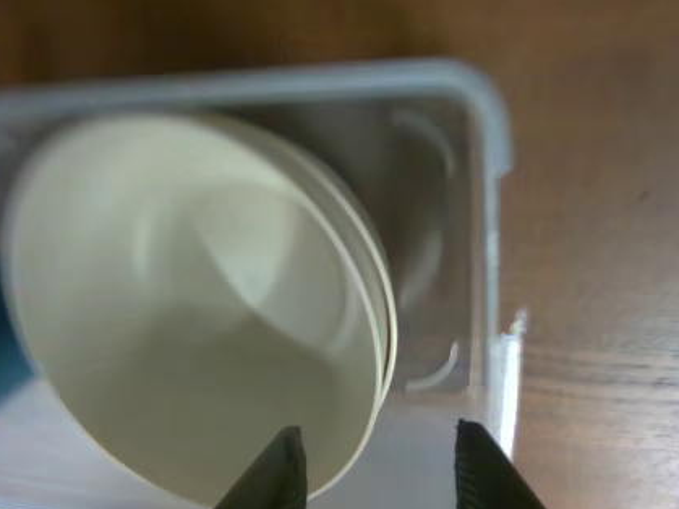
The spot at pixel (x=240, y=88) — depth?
Looks like 25.7 centimetres.
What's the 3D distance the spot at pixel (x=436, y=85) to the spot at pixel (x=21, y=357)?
About 24.6 centimetres apart.
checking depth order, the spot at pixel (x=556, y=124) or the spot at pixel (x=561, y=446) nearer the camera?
That's the spot at pixel (x=556, y=124).
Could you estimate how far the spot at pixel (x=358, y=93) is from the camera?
Around 24.2 centimetres.
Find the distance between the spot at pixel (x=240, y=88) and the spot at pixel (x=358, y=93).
Best guess: 5.9 centimetres.
